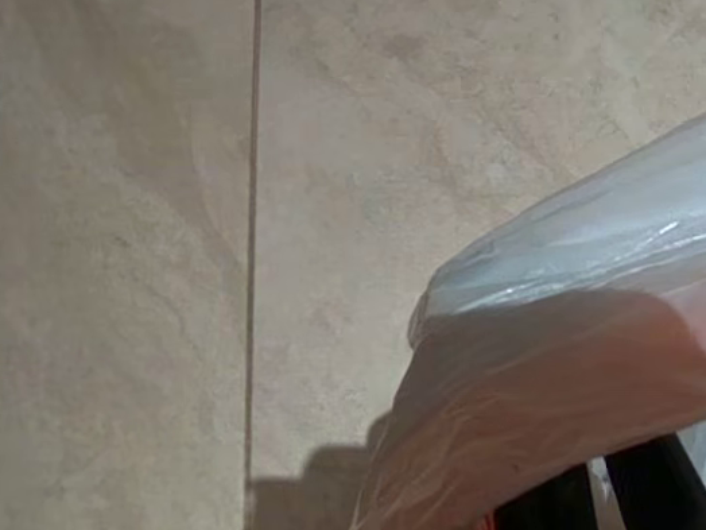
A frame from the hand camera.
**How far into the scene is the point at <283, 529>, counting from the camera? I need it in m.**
0.390 m.

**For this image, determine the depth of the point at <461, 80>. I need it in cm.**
43.1 cm.

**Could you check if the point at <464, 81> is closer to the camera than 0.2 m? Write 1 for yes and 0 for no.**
0

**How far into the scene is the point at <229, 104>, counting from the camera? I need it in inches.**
17.6 in.

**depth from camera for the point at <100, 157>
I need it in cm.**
44.9 cm.

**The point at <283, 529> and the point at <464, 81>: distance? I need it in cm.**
22.7 cm.

